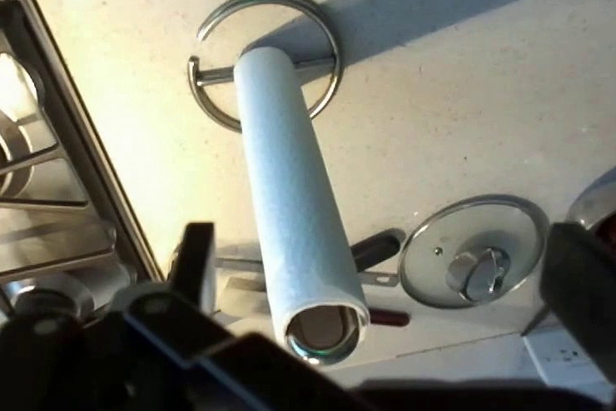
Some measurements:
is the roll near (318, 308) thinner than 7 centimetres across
yes

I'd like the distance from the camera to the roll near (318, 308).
31.8 centimetres

